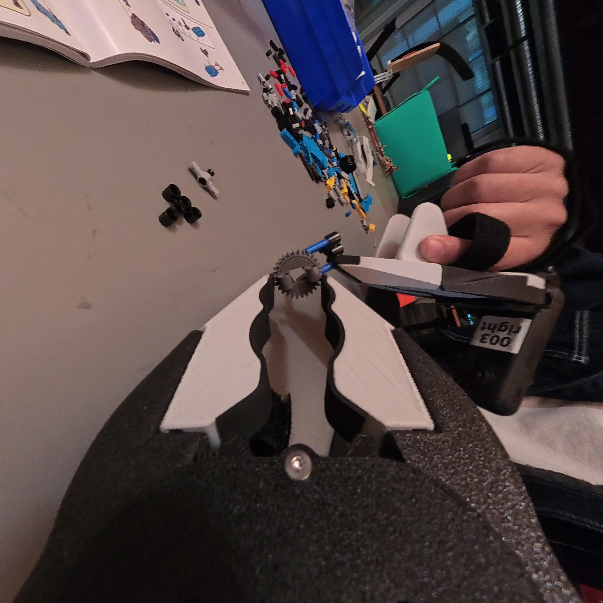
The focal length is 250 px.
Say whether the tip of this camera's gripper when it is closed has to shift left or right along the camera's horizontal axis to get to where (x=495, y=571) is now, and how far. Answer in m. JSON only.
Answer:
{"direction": "right", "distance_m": 0.030}

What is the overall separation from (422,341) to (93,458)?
417 mm

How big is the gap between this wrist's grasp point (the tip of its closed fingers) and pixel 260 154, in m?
0.180

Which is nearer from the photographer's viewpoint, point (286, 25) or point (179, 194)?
point (179, 194)

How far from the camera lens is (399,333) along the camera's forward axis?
3.64 inches

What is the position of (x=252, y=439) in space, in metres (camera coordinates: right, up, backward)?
(-0.030, -0.083, -0.152)

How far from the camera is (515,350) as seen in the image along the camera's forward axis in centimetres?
19.2

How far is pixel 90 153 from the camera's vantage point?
0.404ft

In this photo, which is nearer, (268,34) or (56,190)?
(56,190)

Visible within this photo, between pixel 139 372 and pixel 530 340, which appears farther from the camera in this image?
pixel 530 340

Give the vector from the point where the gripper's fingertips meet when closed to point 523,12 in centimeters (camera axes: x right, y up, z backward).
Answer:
(337.0, 437.8, -369.6)

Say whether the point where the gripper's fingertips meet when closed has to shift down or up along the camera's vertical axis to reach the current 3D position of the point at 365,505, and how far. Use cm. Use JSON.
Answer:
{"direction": "down", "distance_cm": 5.2}

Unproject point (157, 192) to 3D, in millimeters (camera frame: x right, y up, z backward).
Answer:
(-84, 63, -147)

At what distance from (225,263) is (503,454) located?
167mm

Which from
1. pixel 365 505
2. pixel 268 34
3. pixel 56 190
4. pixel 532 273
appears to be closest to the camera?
pixel 365 505

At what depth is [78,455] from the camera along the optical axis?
91mm

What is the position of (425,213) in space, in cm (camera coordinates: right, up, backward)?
(8.1, 5.7, -16.6)

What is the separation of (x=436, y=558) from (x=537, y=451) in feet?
1.004

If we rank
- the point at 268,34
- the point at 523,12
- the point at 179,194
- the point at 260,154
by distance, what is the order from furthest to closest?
the point at 523,12
the point at 268,34
the point at 260,154
the point at 179,194

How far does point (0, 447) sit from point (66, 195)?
97mm

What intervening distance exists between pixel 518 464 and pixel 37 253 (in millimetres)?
383

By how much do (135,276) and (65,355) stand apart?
0.145ft

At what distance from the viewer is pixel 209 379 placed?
0.243ft

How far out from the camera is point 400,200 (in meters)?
1.346

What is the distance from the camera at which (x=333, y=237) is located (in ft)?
0.516

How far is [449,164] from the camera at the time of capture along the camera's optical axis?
1.234 m

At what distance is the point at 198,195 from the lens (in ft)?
0.571
